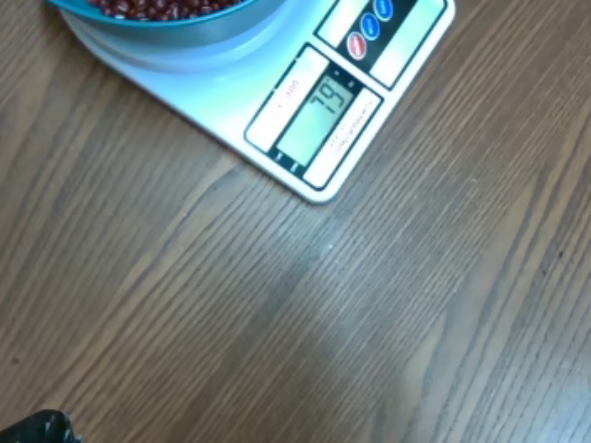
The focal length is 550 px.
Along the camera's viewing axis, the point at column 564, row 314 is 13 in out.
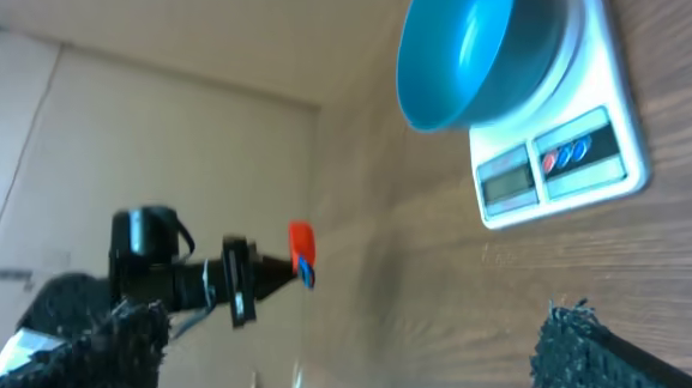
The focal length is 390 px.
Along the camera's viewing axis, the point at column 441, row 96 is 15 in out.
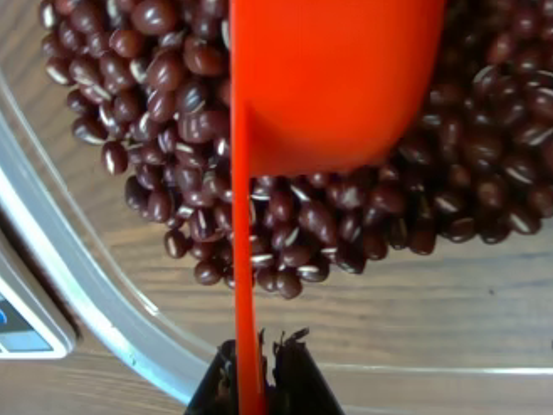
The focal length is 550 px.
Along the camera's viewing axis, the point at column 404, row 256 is 7 in out.
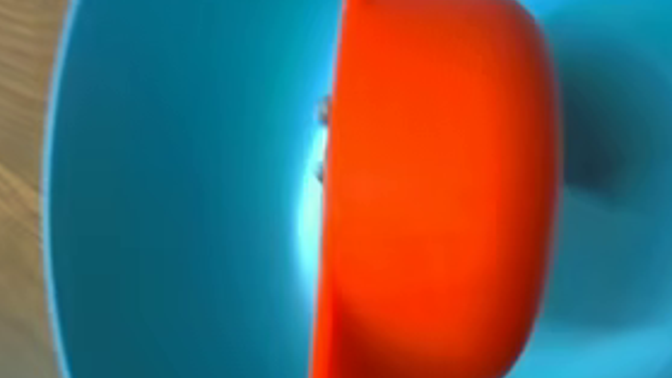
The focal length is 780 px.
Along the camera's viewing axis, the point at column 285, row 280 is 8 in out.
